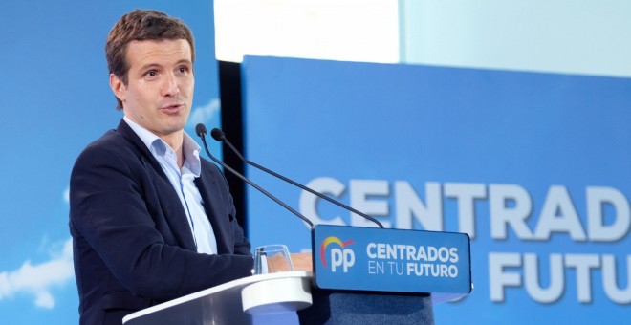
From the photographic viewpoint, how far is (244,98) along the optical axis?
332 inches

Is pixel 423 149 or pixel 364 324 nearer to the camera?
pixel 364 324

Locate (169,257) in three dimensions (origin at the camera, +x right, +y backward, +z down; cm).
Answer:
(-30, -449, 20)

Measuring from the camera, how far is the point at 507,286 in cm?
891

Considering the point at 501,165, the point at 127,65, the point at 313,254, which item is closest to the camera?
the point at 313,254

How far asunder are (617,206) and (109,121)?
2.51 metres

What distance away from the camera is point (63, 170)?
7.79m

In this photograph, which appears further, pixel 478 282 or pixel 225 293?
pixel 478 282

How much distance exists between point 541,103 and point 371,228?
5346 mm

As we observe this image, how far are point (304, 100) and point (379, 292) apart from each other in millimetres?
4499

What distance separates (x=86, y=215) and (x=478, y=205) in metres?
4.42

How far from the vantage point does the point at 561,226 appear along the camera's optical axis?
9.15 metres

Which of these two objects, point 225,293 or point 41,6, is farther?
point 41,6

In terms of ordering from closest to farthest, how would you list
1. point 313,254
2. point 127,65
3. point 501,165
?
point 313,254, point 127,65, point 501,165

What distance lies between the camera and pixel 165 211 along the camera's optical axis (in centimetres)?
486

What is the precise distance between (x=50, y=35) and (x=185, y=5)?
661 mm

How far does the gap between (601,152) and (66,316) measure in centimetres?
286

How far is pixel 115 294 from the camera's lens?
15.2 ft

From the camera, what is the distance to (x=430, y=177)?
887cm

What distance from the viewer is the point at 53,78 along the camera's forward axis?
791cm

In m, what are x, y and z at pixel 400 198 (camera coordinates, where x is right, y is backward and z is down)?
(0.34, -8.73, 0.14)

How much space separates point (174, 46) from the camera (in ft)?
17.4

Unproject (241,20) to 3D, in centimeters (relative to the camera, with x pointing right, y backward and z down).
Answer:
(-31, -907, -60)
